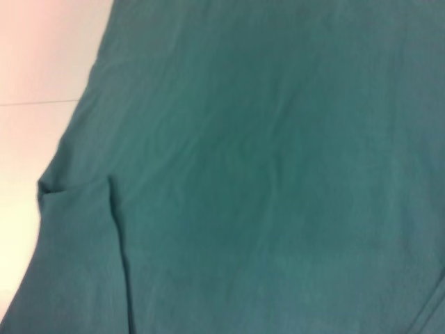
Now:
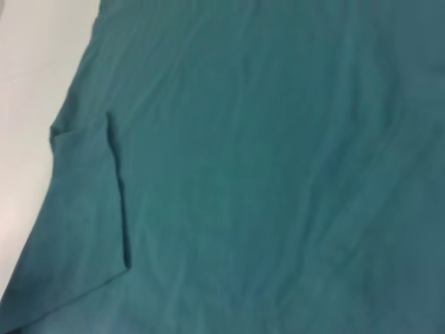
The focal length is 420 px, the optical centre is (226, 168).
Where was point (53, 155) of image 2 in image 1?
[40, 216]
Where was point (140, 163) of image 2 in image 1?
[149, 243]
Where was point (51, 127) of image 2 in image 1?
[39, 181]
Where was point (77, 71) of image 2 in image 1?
[70, 120]
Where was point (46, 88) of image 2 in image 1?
[30, 132]
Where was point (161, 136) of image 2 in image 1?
[175, 215]
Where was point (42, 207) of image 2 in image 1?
[25, 273]
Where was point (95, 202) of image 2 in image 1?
[93, 279]
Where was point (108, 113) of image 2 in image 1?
[110, 177]
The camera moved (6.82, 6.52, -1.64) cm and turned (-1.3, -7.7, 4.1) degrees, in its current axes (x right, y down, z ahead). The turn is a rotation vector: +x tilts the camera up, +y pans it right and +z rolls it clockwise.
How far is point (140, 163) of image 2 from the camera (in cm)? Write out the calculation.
Same point in image 1: (149, 243)
Lens distortion: small
Corrected for the turn = (149, 243) rotated by (1.3, 7.7, -4.1) degrees = (212, 235)
Disparity in x = 212 - 140 = 72 px
Pixels from centre = 212 - 226 = -14 px
Depth = (focal length × move right - pixels from centre × move ahead) / disparity = (420 × 6.82 - (-14) × (-1.64)) / 72 = (2864.4 - 22.96) / 72 = 2841.44 / 72 = 39.5 cm
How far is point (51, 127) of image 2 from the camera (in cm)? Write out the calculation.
Same point in image 1: (39, 181)
Lens distortion: small
Corrected for the turn = (39, 181) rotated by (1.3, 7.7, -4.1) degrees = (104, 182)
Disparity in y = 182 - 127 = 55 px
Pixels from centre = 182 - 168 = 14 px
Depth = (focal length × move down - pixels from centre × move ahead) / disparity = (420 × 6.52 - 14 × (-1.64)) / 55 = (2738.4 - (-22.96)) / 55 = 2761.36 / 55 = 50.2 cm
